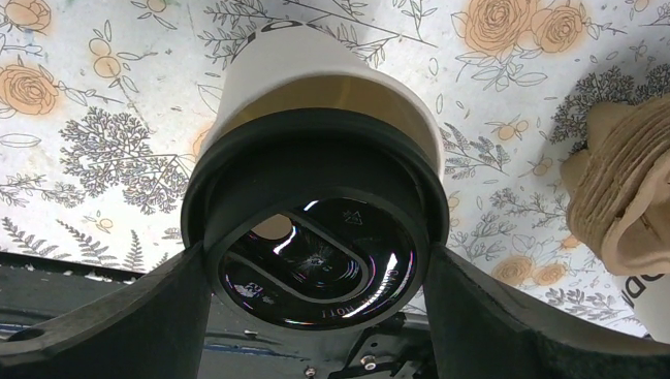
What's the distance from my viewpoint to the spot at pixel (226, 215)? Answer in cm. Maybe 12.3 cm.
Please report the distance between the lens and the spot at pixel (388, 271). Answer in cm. Approximately 14.3 cm.
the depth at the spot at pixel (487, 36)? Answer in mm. Roughly 256 mm from the viewpoint.
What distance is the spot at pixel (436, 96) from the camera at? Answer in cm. Maybe 27.2 cm.
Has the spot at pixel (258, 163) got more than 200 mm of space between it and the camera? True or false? false
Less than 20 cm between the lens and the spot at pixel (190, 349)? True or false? true
